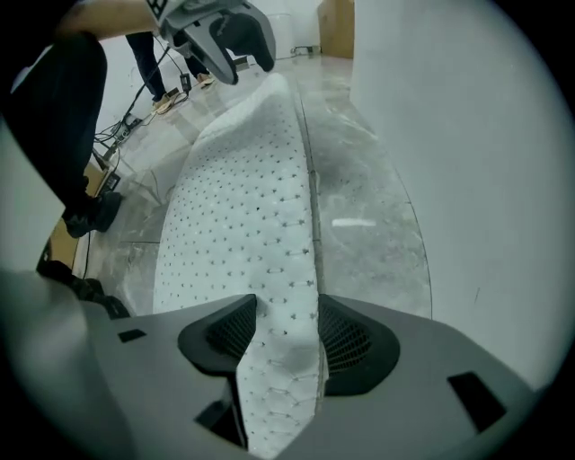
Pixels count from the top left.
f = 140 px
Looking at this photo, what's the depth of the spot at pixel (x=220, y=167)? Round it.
Looks like 17 cm.

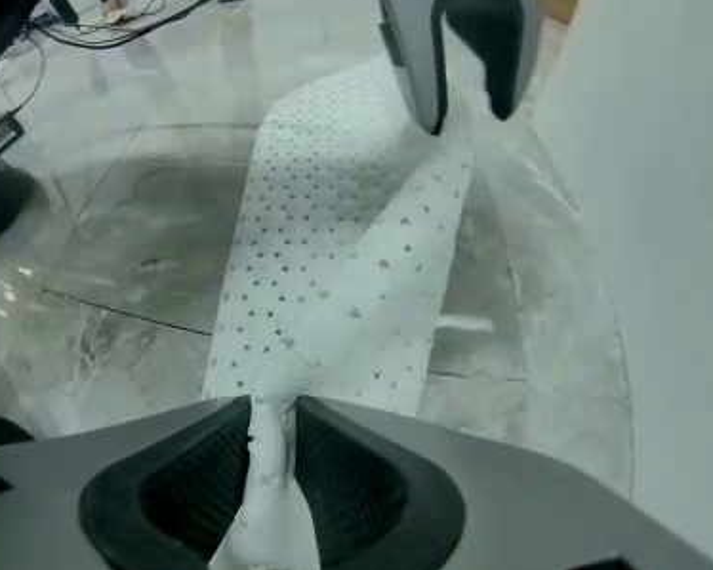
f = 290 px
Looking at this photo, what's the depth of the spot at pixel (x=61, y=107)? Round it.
Looks like 27 cm.

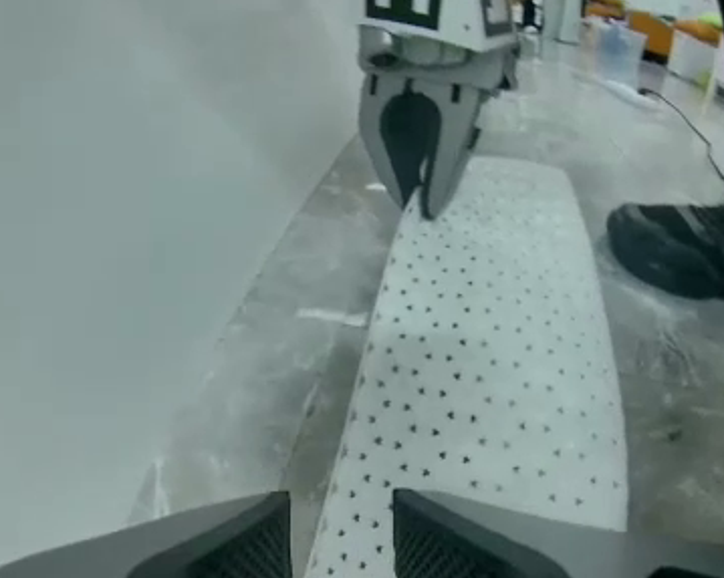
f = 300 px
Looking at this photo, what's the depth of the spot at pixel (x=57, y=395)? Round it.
Looks like 13 cm.

